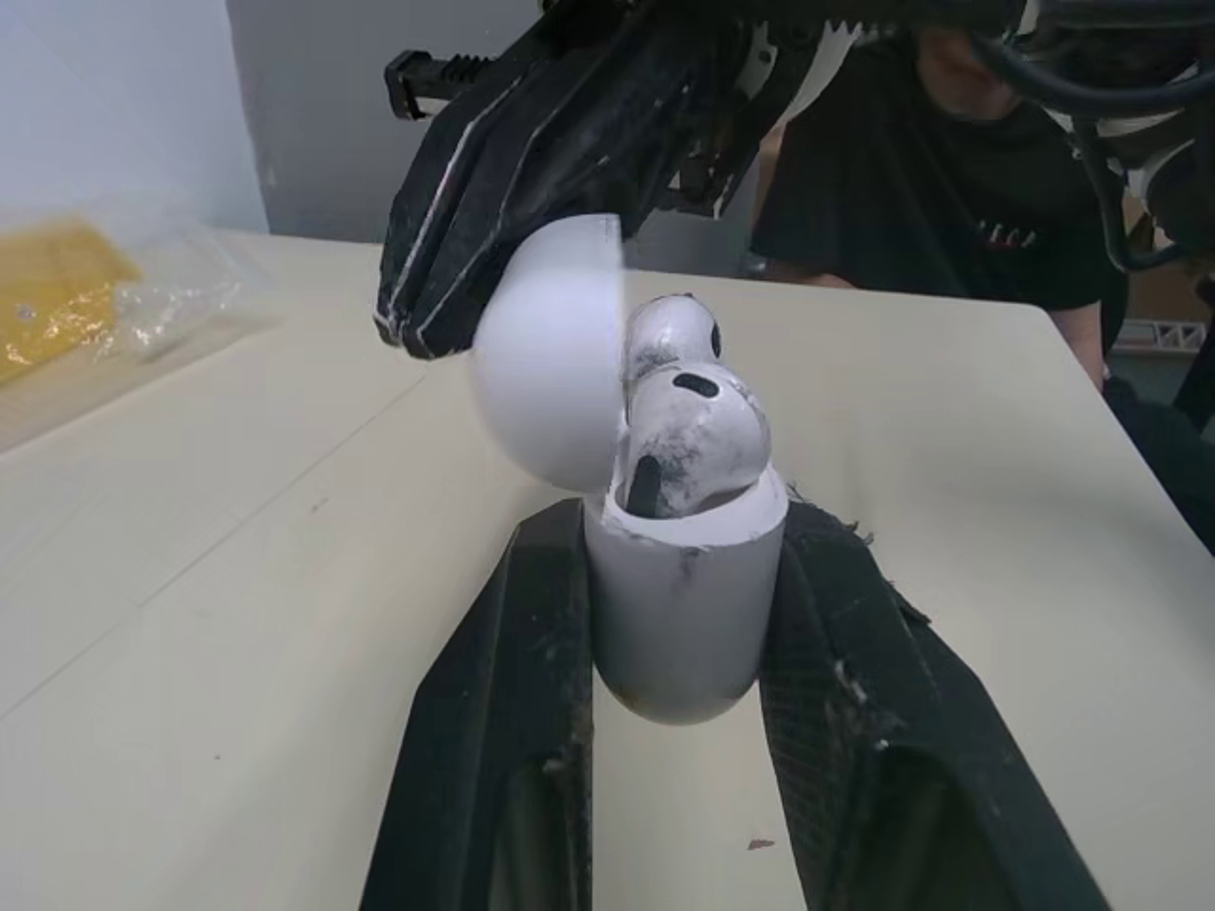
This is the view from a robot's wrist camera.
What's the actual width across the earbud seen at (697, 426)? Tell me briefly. The width of the earbud seen at (697, 426) is 1.4 cm.
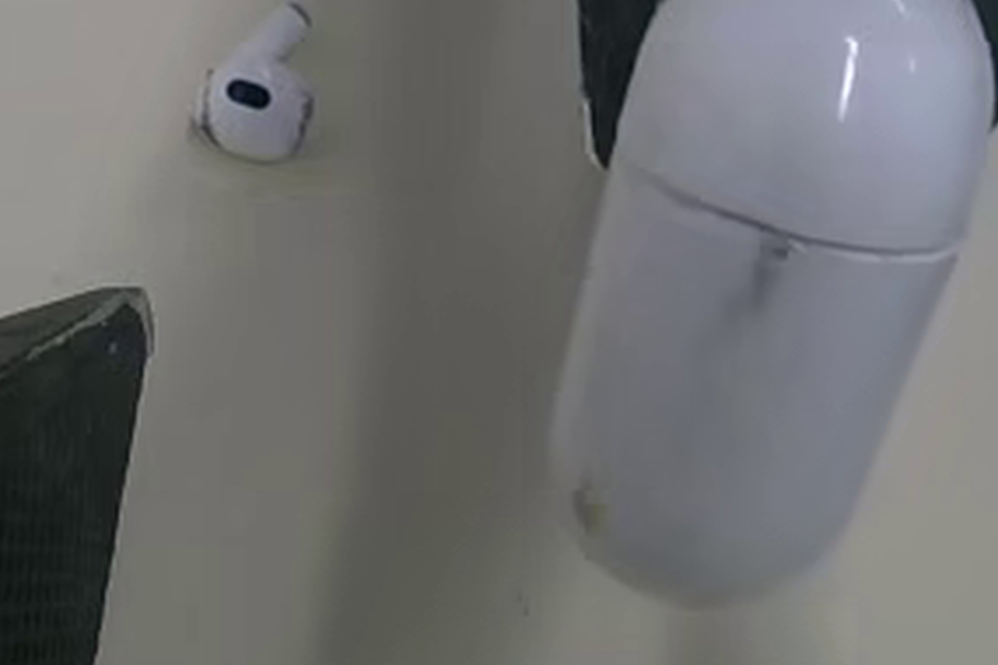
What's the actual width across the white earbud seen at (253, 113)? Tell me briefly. The width of the white earbud seen at (253, 113) is 1.4 cm.
